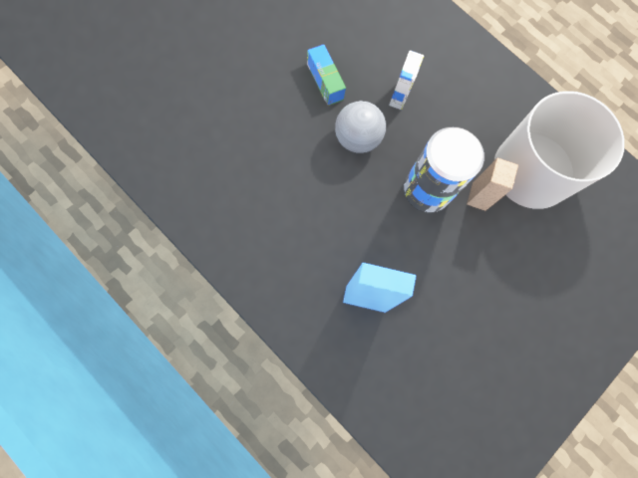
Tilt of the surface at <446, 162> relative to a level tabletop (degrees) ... 0 degrees
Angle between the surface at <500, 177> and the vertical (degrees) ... 89 degrees
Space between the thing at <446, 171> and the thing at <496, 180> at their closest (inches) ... 1 inch
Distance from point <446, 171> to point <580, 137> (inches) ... 9 inches
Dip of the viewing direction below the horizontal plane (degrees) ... 75 degrees
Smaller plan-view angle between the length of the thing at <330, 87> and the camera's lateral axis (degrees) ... 66 degrees
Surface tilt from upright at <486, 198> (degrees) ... 0 degrees
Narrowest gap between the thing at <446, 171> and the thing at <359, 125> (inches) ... 2 inches
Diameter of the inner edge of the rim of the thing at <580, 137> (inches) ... 4 inches
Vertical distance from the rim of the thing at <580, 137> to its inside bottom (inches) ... 4 inches
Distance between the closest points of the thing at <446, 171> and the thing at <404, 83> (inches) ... 4 inches
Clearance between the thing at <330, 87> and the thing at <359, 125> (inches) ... 1 inch
